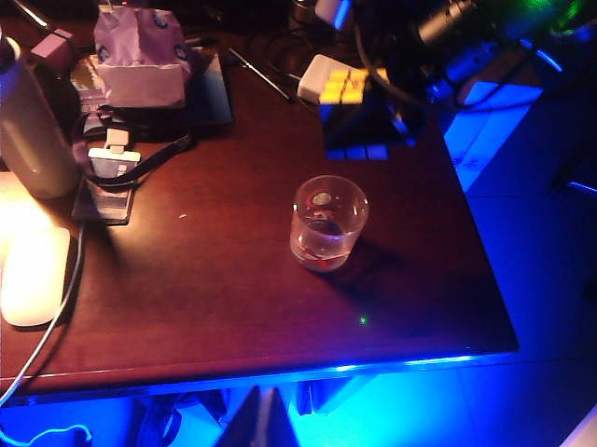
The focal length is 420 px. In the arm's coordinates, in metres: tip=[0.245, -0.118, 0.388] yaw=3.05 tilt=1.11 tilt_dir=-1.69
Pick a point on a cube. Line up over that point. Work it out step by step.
Cube: pixel (354, 116)
Where the gripper would land: below the picture
Gap right in the picture ≈ 0.053 m
Gap up in the picture ≈ 0.241 m
Picture right, in the arm's axes = (cos(yaw), sin(yaw)) = (cos(3.05), sin(3.05)) = (-0.996, 0.091)
Picture up, in the arm's axes = (-sin(yaw), cos(yaw)) = (-0.091, -0.996)
Move = gap right * picture right + gap up * picture up = 0.053 * (-0.996, 0.091) + 0.241 * (-0.091, -0.996) = (-0.075, -0.235) m
Goal = tip + move = (0.245, -0.118) + (-0.075, -0.235) = (0.170, -0.353) m
Distance to move = sqrt((-0.075)^2 + (-0.235)^2) = 0.247 m
Lined up to begin with (within 0.02 m)? 0.247 >= 0.02, so no
